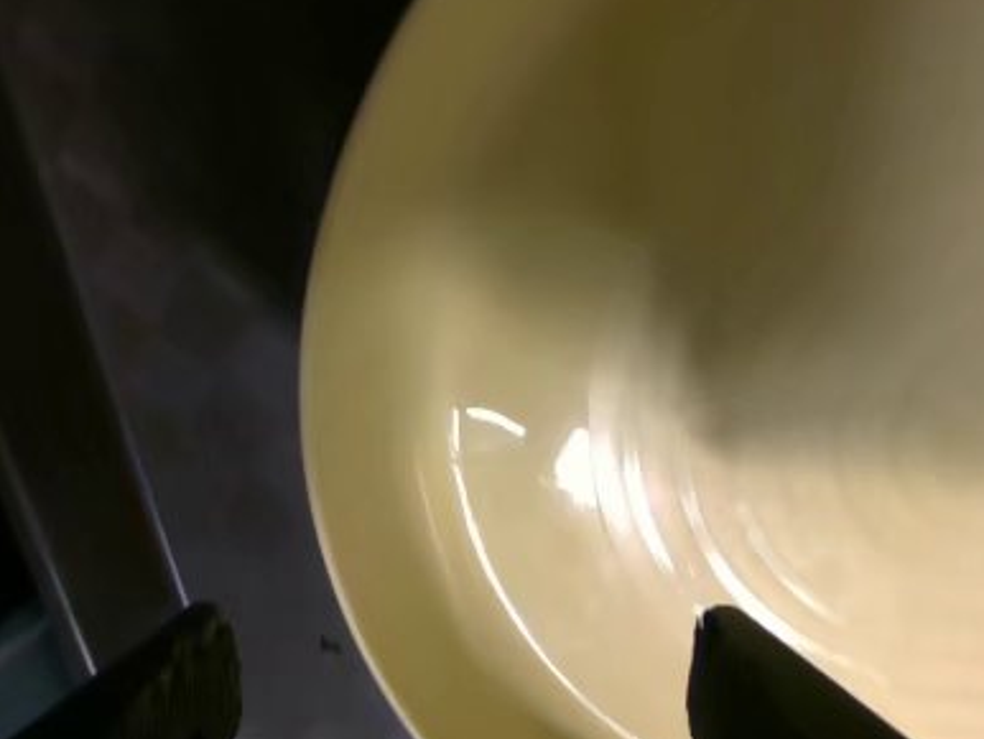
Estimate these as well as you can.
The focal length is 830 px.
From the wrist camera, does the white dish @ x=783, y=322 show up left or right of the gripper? Right
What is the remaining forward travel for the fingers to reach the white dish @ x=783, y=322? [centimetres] Roughly 2.5 cm
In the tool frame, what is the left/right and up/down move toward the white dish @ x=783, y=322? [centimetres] Right 4.3 cm, then up 3.1 cm
